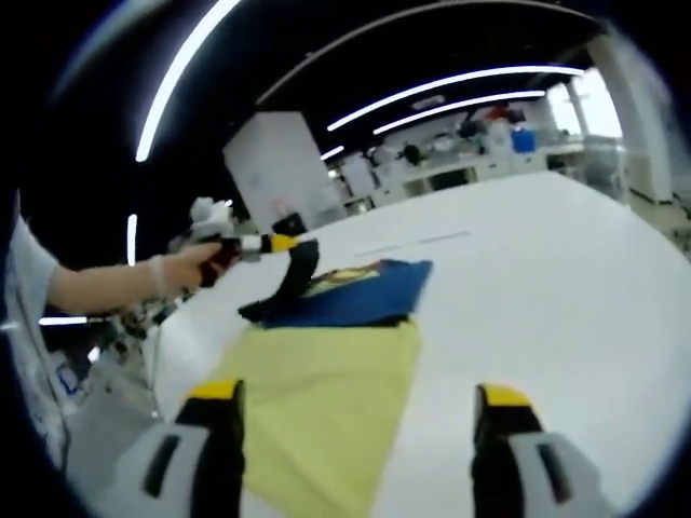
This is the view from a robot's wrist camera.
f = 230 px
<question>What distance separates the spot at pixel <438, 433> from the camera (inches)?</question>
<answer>5.3</answer>
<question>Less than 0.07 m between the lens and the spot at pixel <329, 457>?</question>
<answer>no</answer>
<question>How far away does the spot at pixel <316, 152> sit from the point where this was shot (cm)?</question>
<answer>327.6</answer>
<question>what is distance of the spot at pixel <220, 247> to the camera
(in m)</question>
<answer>0.314</answer>
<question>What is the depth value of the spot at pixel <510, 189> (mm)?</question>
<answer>601</answer>
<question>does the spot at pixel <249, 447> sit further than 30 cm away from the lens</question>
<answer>no</answer>
